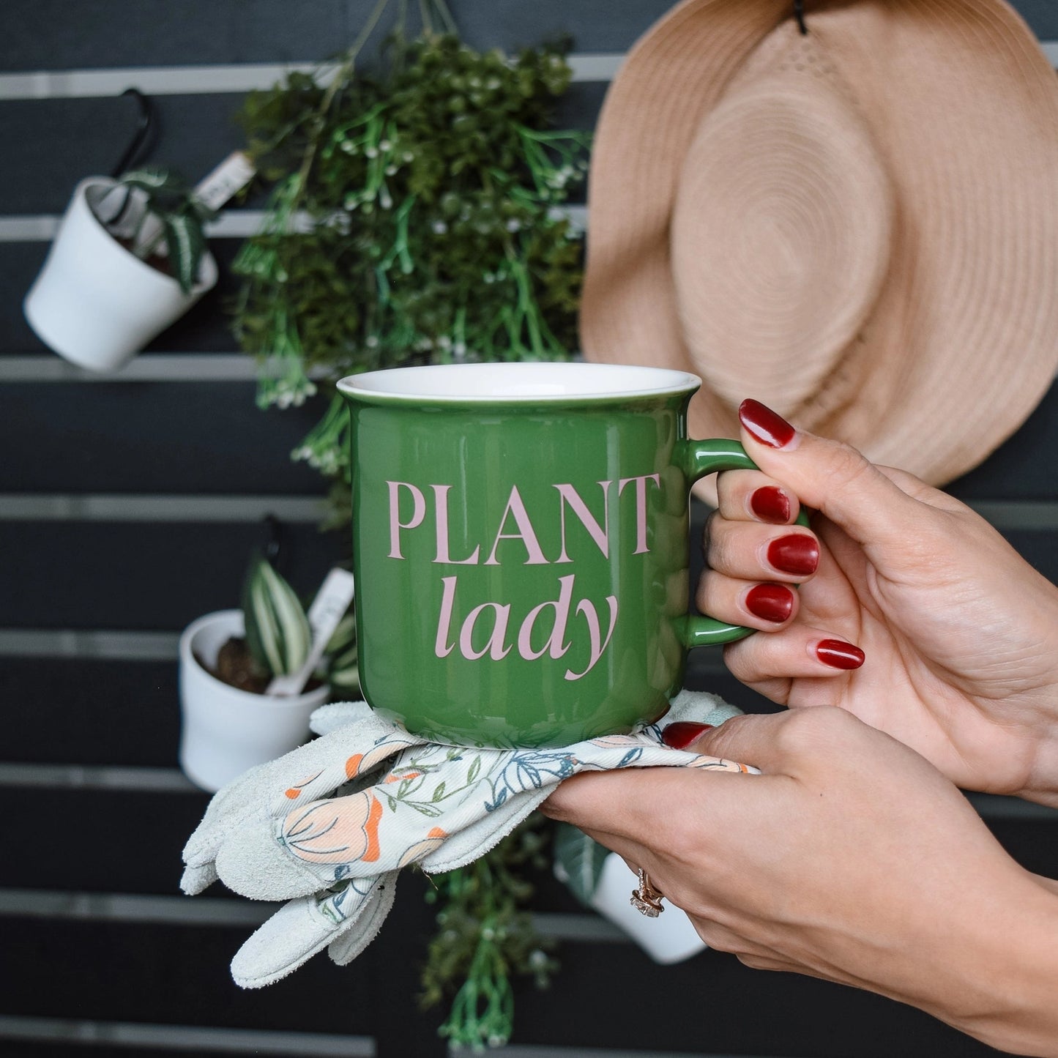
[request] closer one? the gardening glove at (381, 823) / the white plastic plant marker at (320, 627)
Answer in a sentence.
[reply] The gardening glove is closer.
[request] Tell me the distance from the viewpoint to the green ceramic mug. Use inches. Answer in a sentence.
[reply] I'd estimate 16.4 inches.
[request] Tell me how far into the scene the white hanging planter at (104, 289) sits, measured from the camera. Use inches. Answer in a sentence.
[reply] The camera is 26.3 inches from the white hanging planter at (104, 289).
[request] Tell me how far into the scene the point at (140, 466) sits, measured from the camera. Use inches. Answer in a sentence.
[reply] The point at (140, 466) sits about 30.7 inches away.
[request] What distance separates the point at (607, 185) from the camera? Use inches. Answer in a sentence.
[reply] The camera is 24.8 inches from the point at (607, 185).
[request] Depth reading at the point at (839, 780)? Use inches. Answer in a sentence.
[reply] It's 16.8 inches away.
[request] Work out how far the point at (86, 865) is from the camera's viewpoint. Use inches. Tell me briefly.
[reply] Approximately 33.6 inches.
